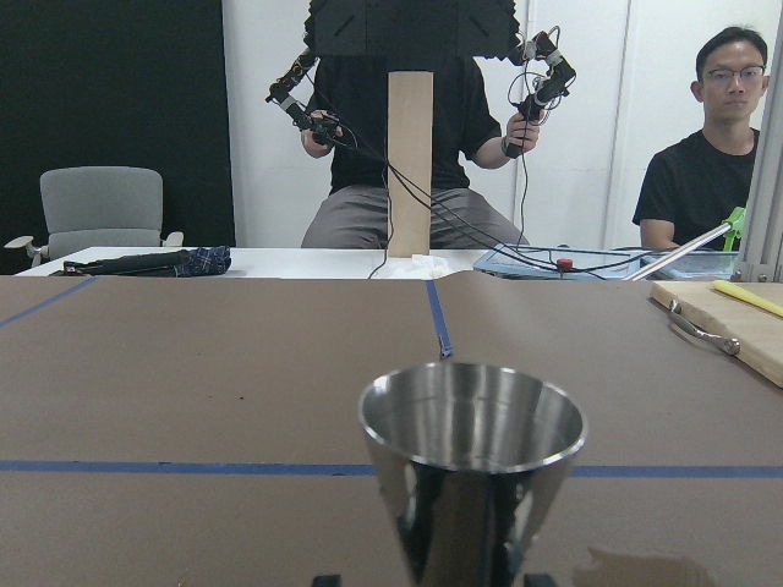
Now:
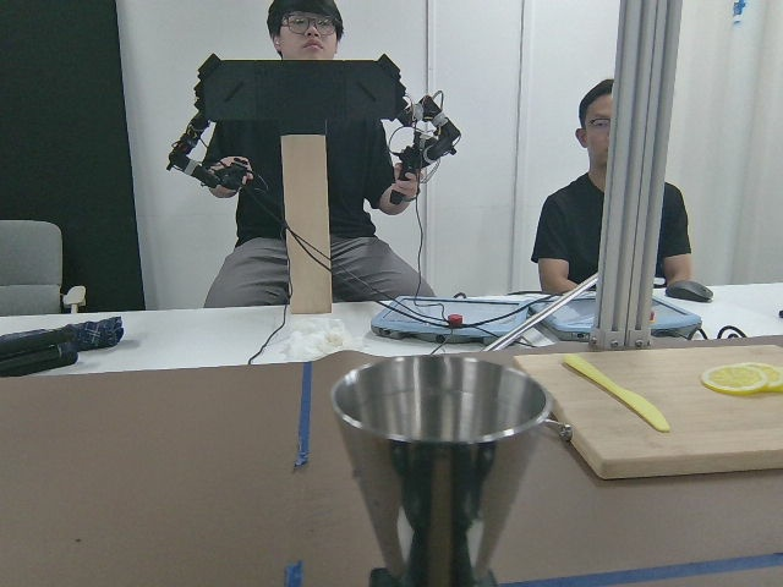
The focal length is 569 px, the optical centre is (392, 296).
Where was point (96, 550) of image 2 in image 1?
[258, 408]
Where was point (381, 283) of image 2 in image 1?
[478, 232]
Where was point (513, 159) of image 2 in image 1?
[613, 119]
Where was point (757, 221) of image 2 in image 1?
out of view
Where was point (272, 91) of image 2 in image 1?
[383, 24]
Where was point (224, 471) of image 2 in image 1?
[368, 357]
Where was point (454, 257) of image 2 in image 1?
[543, 221]
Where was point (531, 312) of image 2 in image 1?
[644, 263]
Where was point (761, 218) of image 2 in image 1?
out of view
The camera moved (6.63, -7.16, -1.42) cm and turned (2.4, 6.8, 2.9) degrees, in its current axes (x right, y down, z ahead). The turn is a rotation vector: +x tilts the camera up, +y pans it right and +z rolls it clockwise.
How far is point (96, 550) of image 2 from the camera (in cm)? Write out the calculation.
In image 1: (258, 408)
Lens distortion: small
Corrected for the turn = (258, 408) rotated by (-2.4, -6.8, -2.9) degrees = (189, 446)
Disparity in y = 446 − 550 = -104 px
Pixels from centre = 446 − 296 = 150 px
Depth = (focal length × move down − pixels from centre × move ahead) / disparity = (569 × (-7.16) − 150 × (-1.42)) / (-104) = (-4074.04 − (-213)) / (-104) = -3861.04 / (-104) = 37.1 cm
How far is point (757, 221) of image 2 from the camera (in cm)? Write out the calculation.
In image 1: out of view, so can't triangulate
Depth ≈ 239.1 cm
